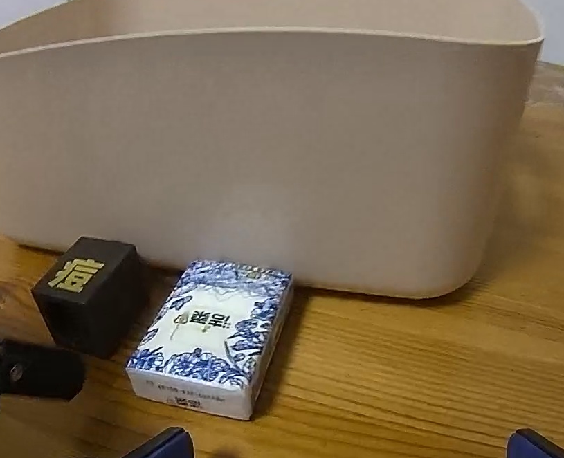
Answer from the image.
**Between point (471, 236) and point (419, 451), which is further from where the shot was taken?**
Point (471, 236)

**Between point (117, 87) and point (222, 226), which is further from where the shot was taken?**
Point (222, 226)

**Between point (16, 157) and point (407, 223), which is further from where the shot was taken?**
Point (16, 157)

